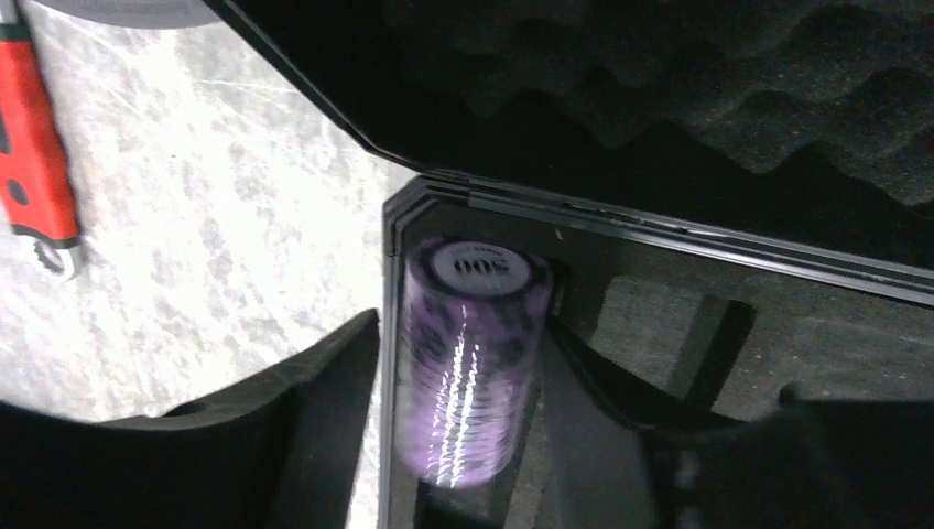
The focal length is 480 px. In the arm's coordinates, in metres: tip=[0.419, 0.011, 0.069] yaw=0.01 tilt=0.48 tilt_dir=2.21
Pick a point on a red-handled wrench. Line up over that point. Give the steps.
Red-handled wrench: at (36, 195)
Spot straight below the gripper: (457, 322)
Gap right in the picture ≈ -0.230 m
Gap up in the picture ≈ 0.007 m
Picture right, in the arm's axes = (cos(yaw), sin(yaw)) = (cos(0.01), sin(0.01)) = (1.000, 0.010)
Picture up, in the arm's axes = (-sin(yaw), cos(yaw)) = (-0.010, 1.000)
Move = gap right × picture right + gap up × picture up = -0.230 × (1.000, 0.010) + 0.007 × (-0.010, 1.000) = (-0.230, 0.005) m
Target = tip + move = (0.419, 0.011) + (-0.230, 0.005) = (0.189, 0.016) m
Length of the move = √((-0.230)² + 0.005²) = 0.230 m
Already lined up (within 0.02 m)? 0.230 ≥ 0.02, so no
